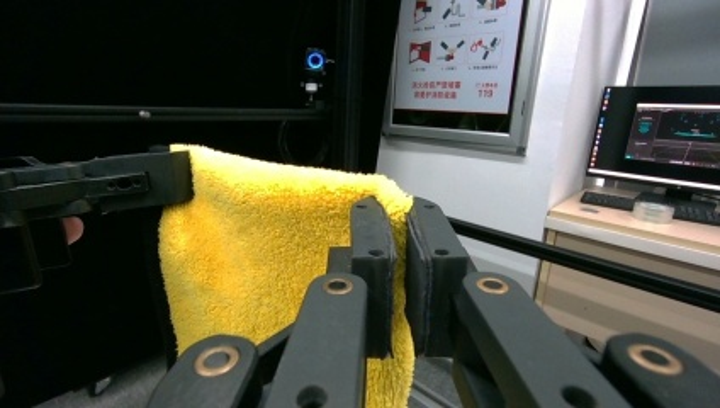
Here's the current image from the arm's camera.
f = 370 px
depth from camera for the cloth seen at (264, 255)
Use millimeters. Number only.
155
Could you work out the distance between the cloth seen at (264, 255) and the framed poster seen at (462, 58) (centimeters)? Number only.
137
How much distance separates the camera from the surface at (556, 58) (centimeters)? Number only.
116
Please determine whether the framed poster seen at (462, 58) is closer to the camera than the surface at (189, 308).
nope
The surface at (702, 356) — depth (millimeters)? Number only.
1065
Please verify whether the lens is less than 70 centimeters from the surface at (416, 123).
nope
